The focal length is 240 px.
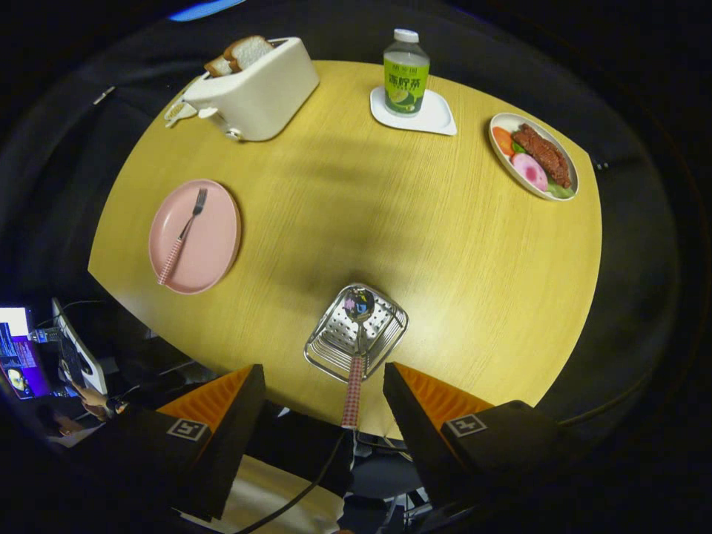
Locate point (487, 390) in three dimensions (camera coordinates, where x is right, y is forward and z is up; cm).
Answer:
(20.9, 28.5, -20.9)

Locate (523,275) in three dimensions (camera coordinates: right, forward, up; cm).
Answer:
(24.9, 29.8, -1.1)

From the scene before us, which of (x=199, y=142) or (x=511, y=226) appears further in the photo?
(x=199, y=142)

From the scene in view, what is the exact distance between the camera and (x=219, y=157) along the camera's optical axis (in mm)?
358

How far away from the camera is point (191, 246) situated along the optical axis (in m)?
0.34

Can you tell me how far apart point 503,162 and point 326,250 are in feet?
1.05

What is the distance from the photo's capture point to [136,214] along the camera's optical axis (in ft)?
1.20

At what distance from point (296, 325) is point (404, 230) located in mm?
211

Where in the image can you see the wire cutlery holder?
[337, 340]

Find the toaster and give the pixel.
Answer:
[252,89]

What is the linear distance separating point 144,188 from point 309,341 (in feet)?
1.74

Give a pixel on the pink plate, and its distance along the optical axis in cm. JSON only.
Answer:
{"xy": [193, 236], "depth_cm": 33.9}

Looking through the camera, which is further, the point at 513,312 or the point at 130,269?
the point at 130,269

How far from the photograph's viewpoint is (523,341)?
0.29 meters

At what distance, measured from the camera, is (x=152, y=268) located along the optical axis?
1.147 feet

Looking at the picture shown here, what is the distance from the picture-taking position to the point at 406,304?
1.015ft

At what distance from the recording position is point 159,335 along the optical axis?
1.126 feet

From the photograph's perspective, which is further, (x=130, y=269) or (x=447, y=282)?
(x=130, y=269)

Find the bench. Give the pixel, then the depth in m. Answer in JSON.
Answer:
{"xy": [439, 244], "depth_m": 0.314}

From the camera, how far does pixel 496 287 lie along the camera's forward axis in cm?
30.0

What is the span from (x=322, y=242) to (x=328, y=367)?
199 millimetres
